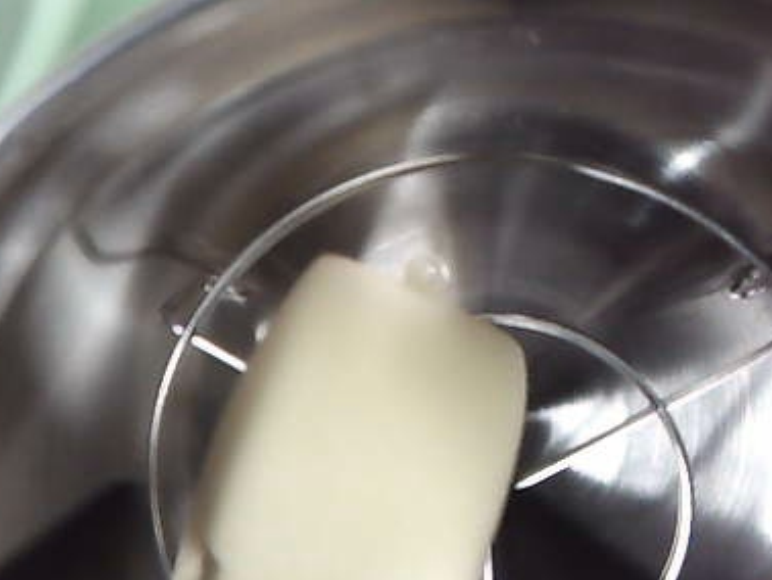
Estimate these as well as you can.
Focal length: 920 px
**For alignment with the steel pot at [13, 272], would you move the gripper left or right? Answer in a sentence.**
To center on the steel pot at [13, 272], the arm must translate left.

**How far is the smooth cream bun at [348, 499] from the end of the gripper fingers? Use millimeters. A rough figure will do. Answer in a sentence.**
Right now, the smooth cream bun at [348, 499] is 20 mm from the gripper tips.

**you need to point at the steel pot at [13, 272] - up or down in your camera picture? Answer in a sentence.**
To line up on the steel pot at [13, 272], the camera view shows the gripper should go up.

